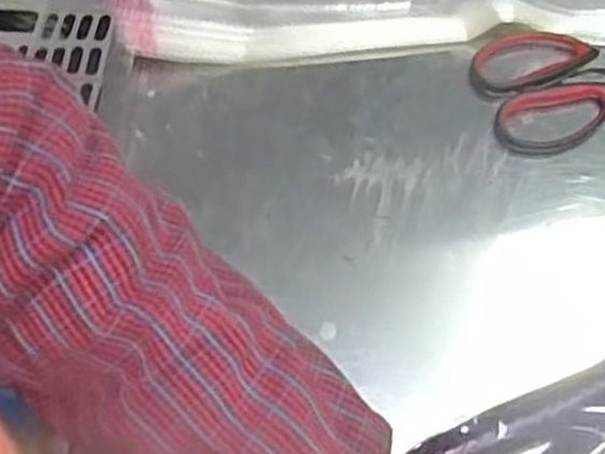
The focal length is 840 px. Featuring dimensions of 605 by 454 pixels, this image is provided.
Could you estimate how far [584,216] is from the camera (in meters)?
0.545

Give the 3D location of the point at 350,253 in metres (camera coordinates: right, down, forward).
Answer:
(0.032, 0.016, 0.549)

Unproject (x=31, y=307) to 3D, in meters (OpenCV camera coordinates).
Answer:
(-0.108, 0.031, 0.355)

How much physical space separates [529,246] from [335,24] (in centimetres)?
21.7

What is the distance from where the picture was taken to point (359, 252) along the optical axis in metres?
0.548

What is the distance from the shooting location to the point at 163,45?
0.596m

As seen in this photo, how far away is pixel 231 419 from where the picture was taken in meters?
0.376

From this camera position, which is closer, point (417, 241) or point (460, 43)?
point (417, 241)

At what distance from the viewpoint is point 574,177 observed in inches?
22.08

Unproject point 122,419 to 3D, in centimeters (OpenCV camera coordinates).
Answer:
(-7.5, 8.0, 37.7)

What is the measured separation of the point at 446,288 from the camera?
535 millimetres

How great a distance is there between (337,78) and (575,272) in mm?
216

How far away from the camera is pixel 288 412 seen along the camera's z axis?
38.9cm

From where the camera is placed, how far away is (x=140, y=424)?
0.377 metres

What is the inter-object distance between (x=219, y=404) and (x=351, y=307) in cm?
17.6

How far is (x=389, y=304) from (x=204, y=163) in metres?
0.159

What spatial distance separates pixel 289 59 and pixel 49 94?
29.3 cm

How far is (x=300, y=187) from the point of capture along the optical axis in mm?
572

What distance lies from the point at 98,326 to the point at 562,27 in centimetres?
40.4
